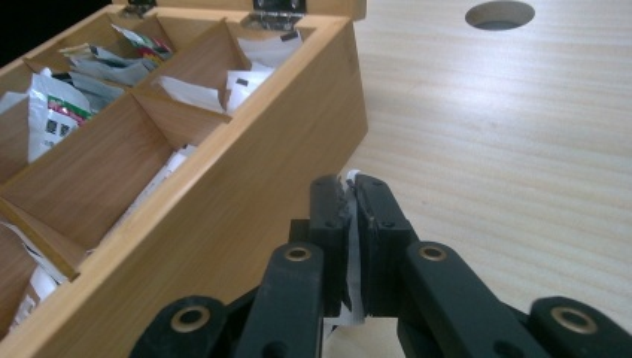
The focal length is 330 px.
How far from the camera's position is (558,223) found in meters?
0.147

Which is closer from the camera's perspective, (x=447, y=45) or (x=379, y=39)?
(x=447, y=45)

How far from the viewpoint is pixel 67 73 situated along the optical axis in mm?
183

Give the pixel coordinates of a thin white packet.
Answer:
(354,249)

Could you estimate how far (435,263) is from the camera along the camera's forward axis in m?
0.067

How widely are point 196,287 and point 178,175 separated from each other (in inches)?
1.72

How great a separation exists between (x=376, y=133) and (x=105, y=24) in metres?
0.230

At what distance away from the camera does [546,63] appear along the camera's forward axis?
213 millimetres

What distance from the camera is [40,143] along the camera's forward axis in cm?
17.8

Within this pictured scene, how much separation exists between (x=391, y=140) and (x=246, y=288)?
120 mm

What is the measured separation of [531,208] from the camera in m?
0.154

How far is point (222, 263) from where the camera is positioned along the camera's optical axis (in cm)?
13.1

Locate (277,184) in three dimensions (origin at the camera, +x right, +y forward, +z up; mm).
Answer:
(-17, 146, -2)

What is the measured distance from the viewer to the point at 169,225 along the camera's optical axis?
104 mm

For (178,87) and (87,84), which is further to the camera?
(87,84)

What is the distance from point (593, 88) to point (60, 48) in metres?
0.358

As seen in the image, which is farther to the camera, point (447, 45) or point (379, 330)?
point (447, 45)

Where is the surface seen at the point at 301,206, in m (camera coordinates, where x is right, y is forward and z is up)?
(-0.007, 0.169, -0.014)
